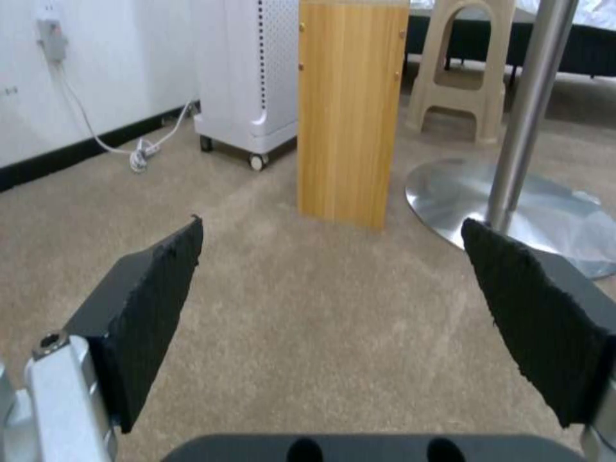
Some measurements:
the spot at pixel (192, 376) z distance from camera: 19 in
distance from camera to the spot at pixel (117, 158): 43 in
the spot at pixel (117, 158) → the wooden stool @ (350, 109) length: 34 in
